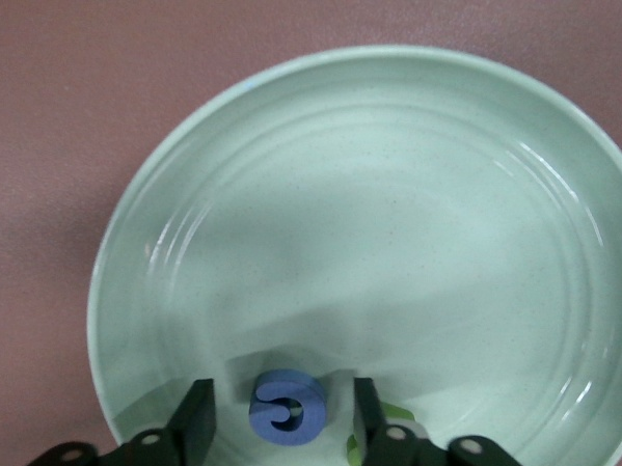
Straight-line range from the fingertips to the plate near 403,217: 3.4 in.
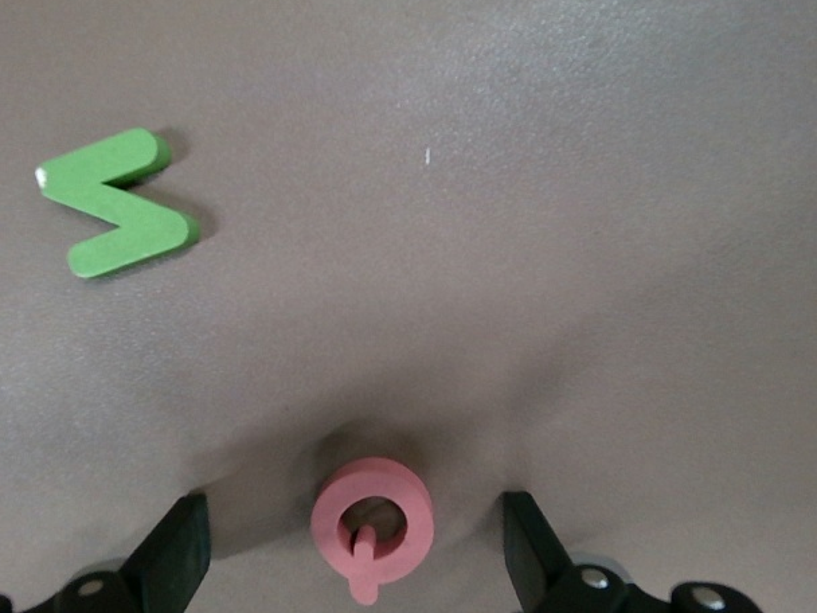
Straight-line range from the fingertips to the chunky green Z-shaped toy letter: 4.7 in.
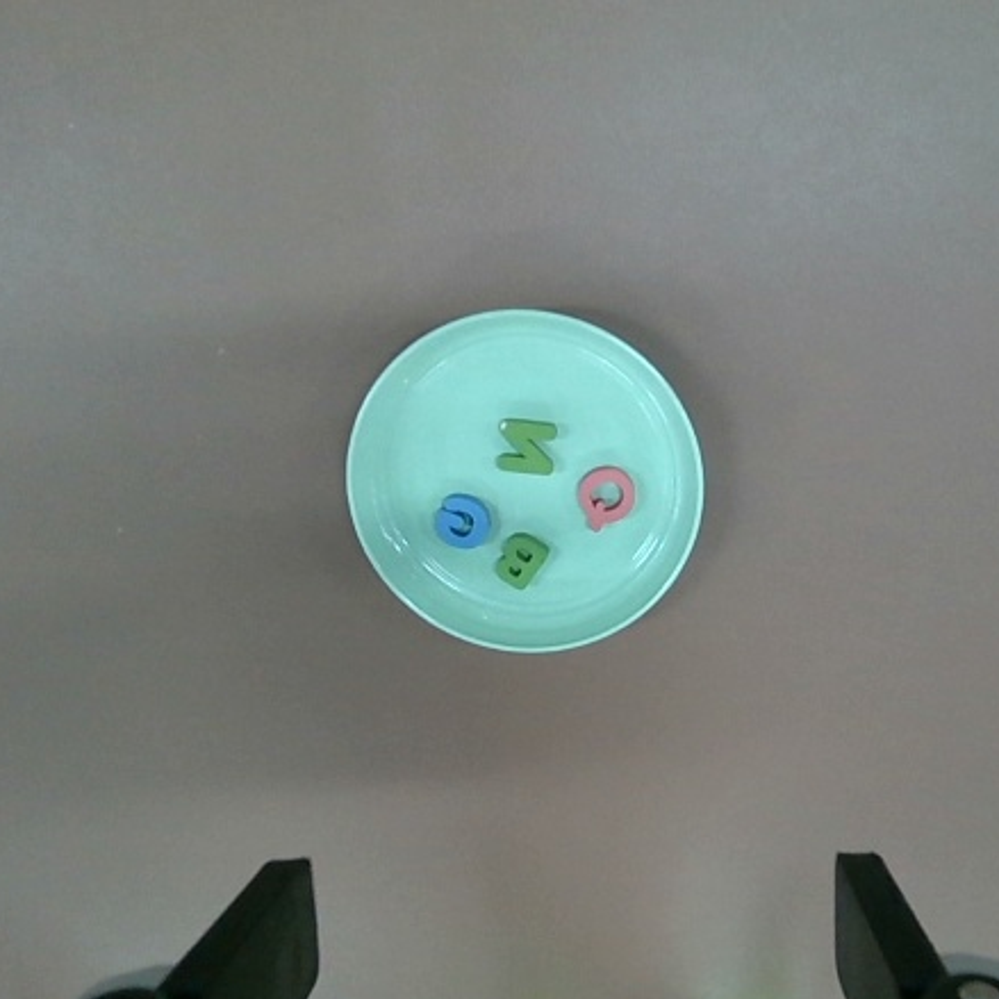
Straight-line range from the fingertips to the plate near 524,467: 14.2 in.
